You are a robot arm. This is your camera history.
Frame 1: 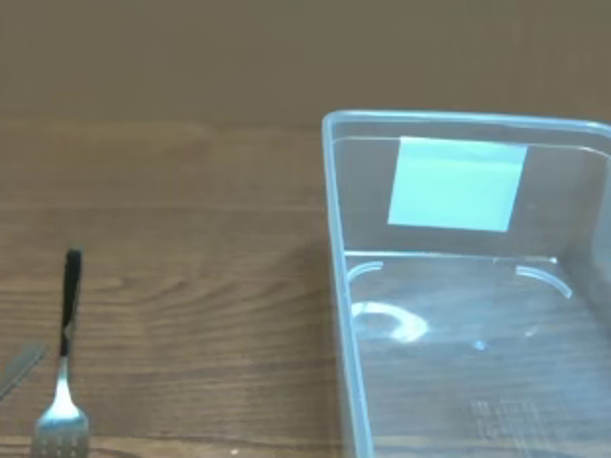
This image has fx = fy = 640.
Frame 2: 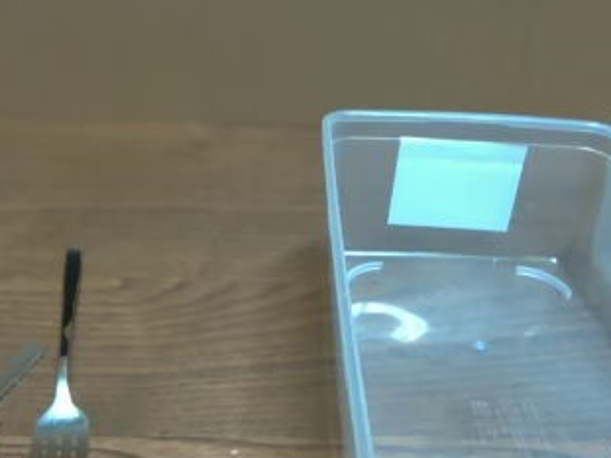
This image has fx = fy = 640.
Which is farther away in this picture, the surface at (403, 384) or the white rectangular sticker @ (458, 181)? the white rectangular sticker @ (458, 181)
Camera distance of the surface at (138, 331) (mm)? about 360 mm
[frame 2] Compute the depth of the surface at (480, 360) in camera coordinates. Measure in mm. about 350 mm
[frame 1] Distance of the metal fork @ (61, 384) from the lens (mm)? about 323 mm
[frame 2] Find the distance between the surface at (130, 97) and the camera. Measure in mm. about 596 mm
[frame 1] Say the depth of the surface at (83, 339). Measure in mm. about 351 mm
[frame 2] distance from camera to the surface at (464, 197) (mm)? about 413 mm
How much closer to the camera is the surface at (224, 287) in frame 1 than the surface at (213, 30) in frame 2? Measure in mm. 166 mm
